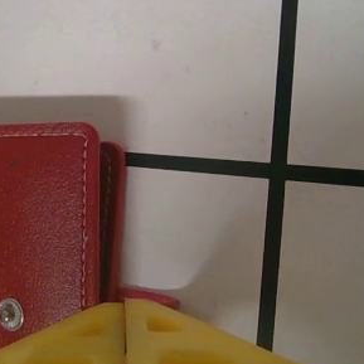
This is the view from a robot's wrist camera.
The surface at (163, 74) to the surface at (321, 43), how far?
4.1 cm
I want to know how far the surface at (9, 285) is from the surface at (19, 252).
1.0 cm
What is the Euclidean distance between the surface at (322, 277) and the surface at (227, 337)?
5.4 cm
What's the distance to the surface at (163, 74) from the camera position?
13.7 cm
